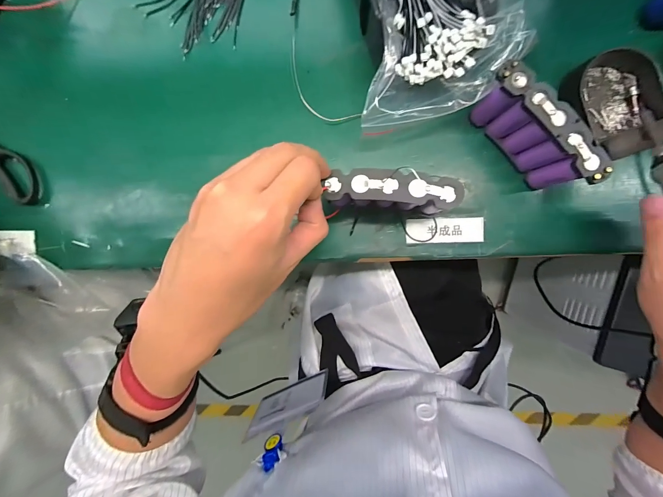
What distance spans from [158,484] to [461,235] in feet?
1.159

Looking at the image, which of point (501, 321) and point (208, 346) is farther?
point (501, 321)

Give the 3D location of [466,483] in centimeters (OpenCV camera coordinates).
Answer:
(11.1, 19.2, 24.6)

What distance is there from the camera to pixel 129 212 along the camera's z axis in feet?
1.124

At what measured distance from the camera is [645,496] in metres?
0.298

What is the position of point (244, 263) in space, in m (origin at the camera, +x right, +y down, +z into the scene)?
(-0.045, 0.008, 0.158)

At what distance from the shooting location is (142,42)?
0.325m

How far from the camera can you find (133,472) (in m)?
0.253

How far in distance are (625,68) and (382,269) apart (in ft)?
1.105

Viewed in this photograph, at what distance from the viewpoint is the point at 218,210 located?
15.4 centimetres

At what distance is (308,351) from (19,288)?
47.4 centimetres

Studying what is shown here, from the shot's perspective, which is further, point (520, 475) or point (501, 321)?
point (501, 321)

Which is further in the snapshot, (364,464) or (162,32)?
(162,32)

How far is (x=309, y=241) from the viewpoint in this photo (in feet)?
0.684

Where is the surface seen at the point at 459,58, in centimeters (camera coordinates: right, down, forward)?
(10.7, -15.9, 24.7)

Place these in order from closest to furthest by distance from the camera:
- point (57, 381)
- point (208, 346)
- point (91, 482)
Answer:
point (208, 346), point (91, 482), point (57, 381)

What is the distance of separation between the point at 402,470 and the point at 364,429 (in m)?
0.044

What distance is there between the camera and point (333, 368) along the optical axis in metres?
0.460

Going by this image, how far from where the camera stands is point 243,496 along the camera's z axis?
0.249 m

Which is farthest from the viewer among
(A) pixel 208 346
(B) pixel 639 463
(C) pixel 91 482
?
(B) pixel 639 463

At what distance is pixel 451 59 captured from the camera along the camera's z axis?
0.248 meters

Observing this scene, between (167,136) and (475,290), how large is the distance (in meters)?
0.494
